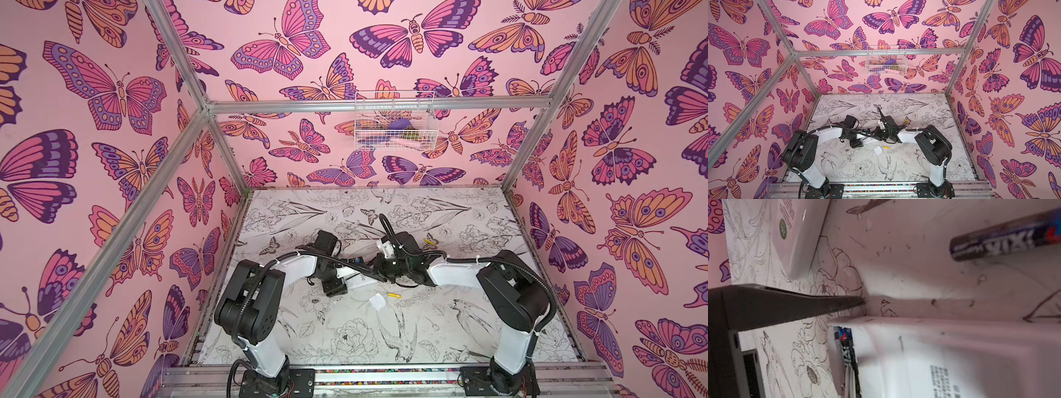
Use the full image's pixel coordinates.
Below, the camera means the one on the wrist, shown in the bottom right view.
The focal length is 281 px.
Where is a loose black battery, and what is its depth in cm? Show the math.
Pixel: (1019, 231)
Edge pixels: (1016, 219), (1025, 250)
Size in the image = √((1025 - 1016)² + (250 - 219)²) = 32 px
Actual size ≈ 1.0 cm
Depth = focal length · actual size / size in the image = 281 · 1.0 / 32 = 8.8 cm
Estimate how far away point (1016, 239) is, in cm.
9.1
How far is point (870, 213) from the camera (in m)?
0.163
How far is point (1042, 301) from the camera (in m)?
0.095
